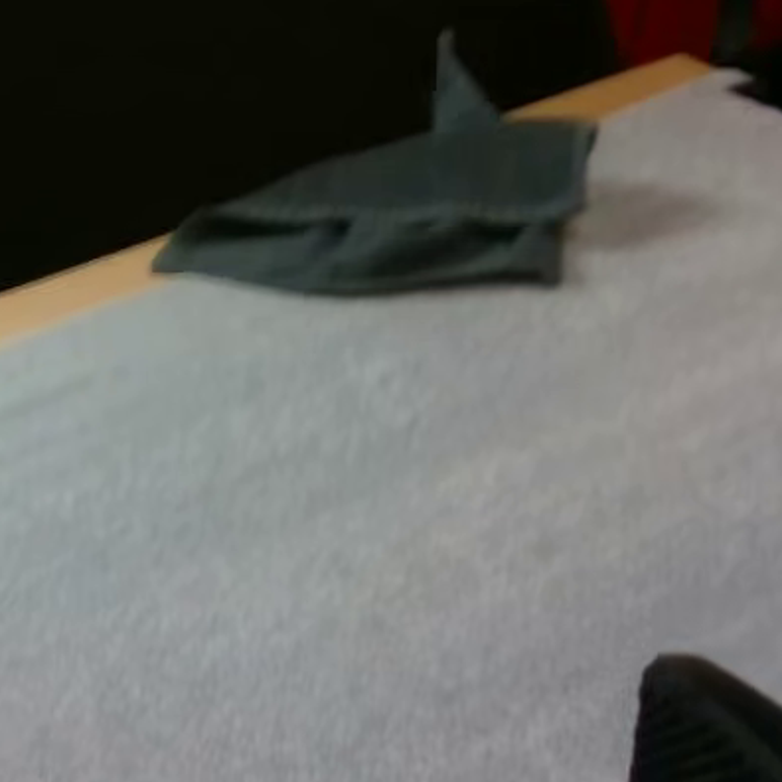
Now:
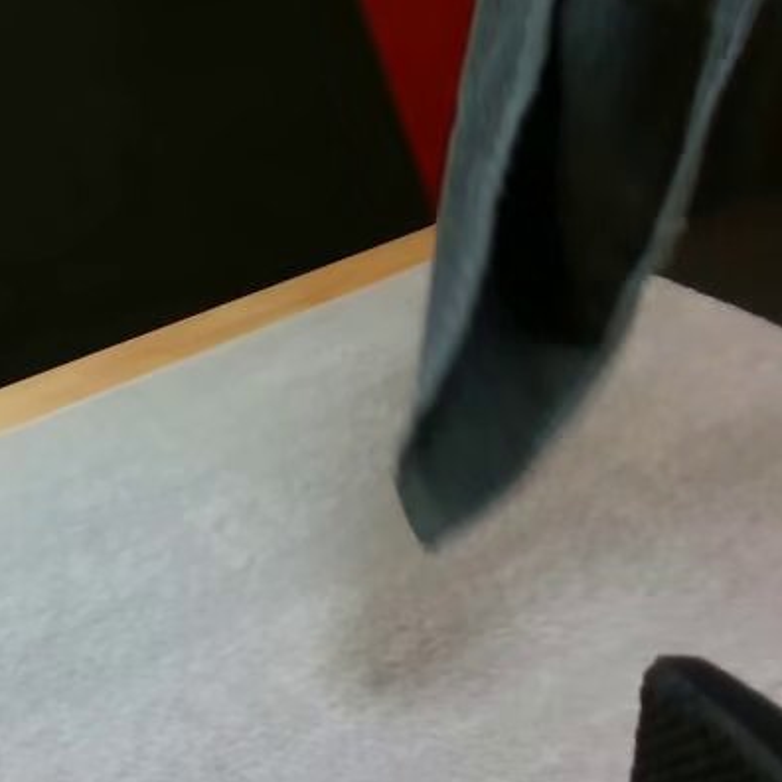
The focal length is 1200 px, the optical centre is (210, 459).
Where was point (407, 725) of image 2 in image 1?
[576, 595]
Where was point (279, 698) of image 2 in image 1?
[439, 560]
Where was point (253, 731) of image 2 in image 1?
[411, 592]
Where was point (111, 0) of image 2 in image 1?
out of view
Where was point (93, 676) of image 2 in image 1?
[248, 528]
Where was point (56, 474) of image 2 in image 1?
[216, 325]
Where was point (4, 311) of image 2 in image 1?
[168, 158]
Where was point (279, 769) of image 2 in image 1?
[437, 631]
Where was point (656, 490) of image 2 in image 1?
out of view
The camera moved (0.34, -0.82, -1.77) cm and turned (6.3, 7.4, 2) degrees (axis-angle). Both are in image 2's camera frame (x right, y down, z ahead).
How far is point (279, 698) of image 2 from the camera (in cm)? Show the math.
In image 1: (439, 560)
Lens distortion: small
With the camera's turn undone = (439, 560) rotated by (-6.3, -7.4, -2) degrees = (289, 687)
Shift in y = 687 − 698 = -11 px
Pixels from centre = 687 − 459 = 228 px
Depth = (focal length × move down − pixels from centre × move ahead) / shift = (1200 × (-0.82) − 228 × (-1.77)) / (-11) = (-984 − (-403.56)) / (-11) = -580.44 / (-11) = 52.8 cm
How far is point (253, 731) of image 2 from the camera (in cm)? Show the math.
In image 1: (411, 592)
Lens distortion: small
With the camera's turn undone = (411, 592) rotated by (-6.3, -7.4, -2) degrees = (263, 721)
Shift in x = 263 − 253 = 10 px
Pixels from centre = 263 − 210 = 53 px
Depth = (focal length × move right − pixels from centre × move ahead) / shift = (1200 × 0.34 − 53 × (-1.77)) / 10 = (408 − (-93.81)) / 10 = 501.81 / 10 = 50.2 cm
